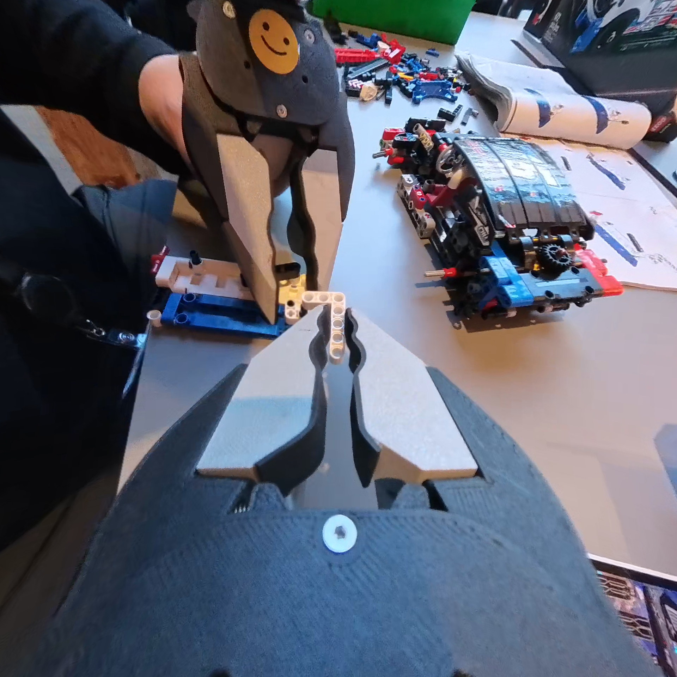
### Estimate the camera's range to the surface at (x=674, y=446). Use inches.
about 7.4 in

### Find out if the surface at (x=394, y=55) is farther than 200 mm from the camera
yes

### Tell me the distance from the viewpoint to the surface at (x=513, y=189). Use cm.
about 19.1 cm

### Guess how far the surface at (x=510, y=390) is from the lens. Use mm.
about 192 mm

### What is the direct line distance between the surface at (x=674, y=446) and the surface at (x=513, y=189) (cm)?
about 20.2 cm

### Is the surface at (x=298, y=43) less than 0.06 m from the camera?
no

